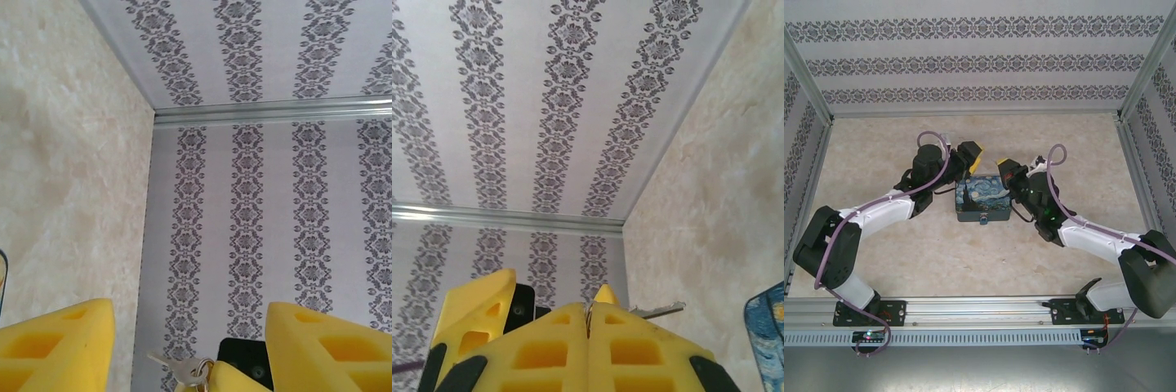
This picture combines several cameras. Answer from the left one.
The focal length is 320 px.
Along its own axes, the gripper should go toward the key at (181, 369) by zero inches left and two inches down.
